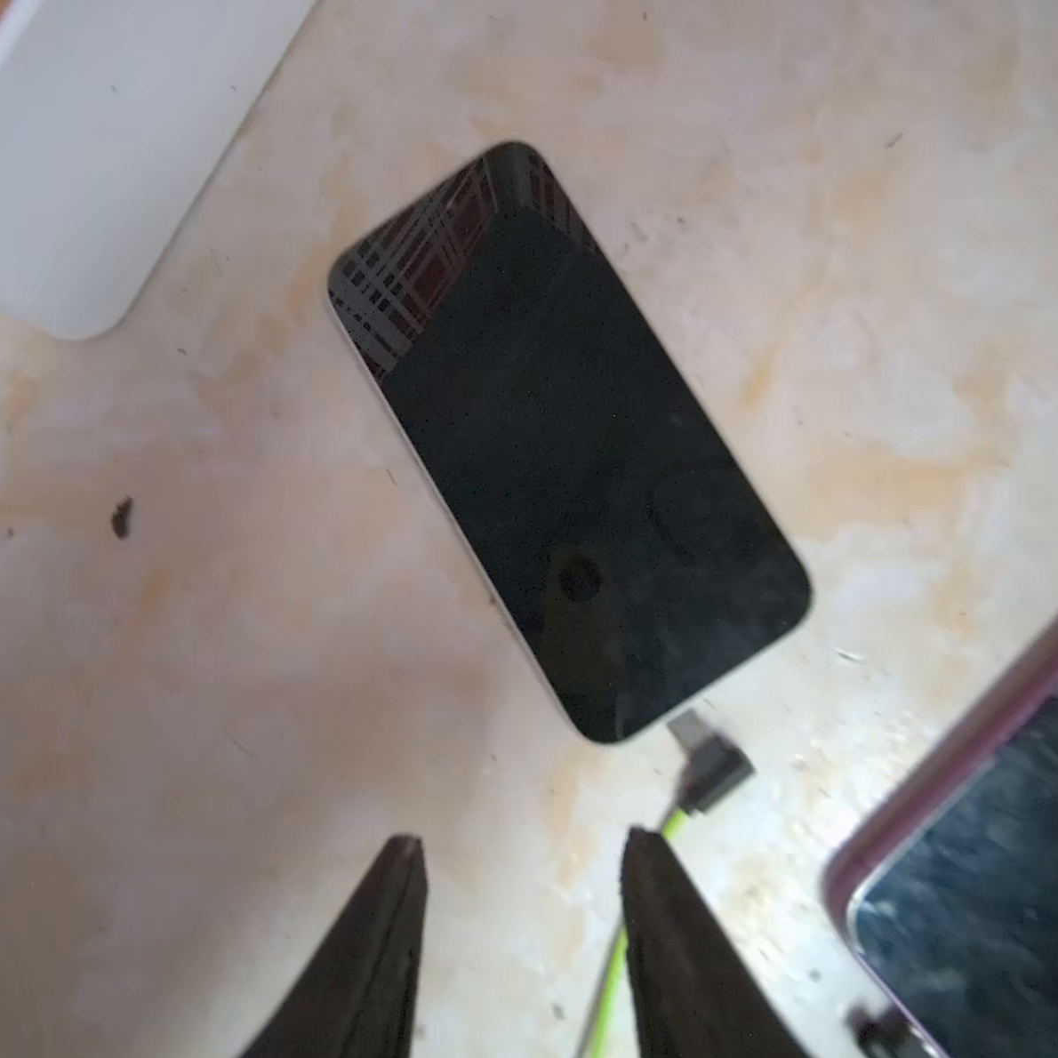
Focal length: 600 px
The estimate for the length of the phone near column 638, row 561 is 14.4 centimetres.
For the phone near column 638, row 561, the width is 6.9 centimetres.
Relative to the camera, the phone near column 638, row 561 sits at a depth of 15.4 centimetres.
